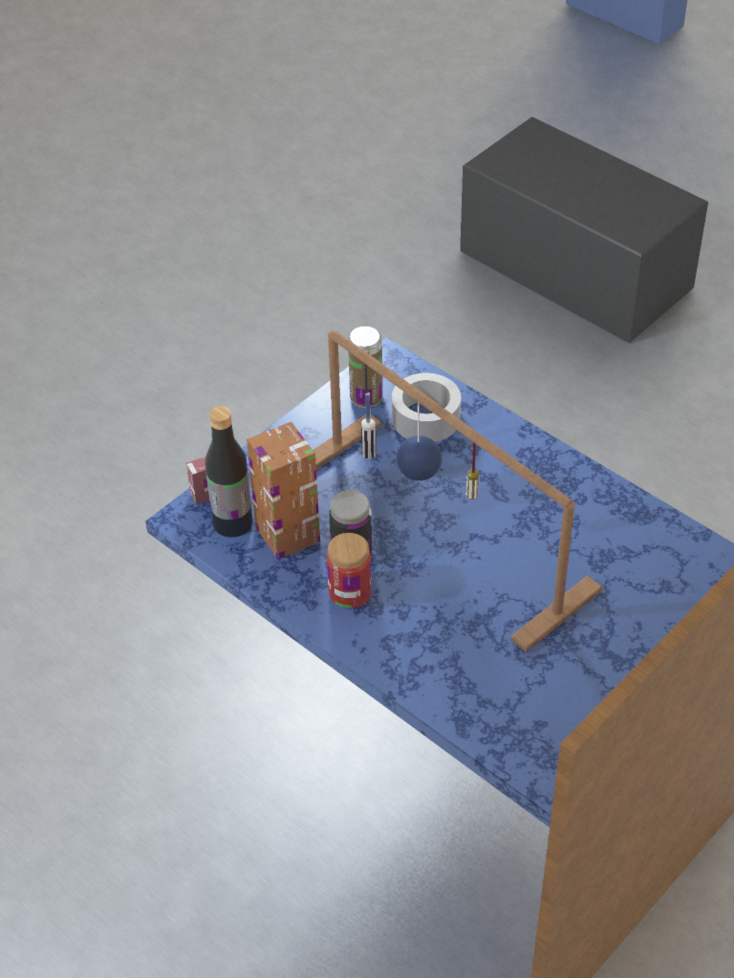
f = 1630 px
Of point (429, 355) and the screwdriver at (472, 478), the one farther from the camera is point (429, 355).
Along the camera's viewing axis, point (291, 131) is 4.22 m out.
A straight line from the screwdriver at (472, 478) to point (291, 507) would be 0.26 m long.
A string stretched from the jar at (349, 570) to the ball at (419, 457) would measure 0.20 m.
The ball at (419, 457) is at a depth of 2.35 m.
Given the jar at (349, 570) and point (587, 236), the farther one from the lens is point (587, 236).
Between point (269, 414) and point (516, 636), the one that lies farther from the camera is point (269, 414).
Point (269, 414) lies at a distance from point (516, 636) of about 1.35 m.
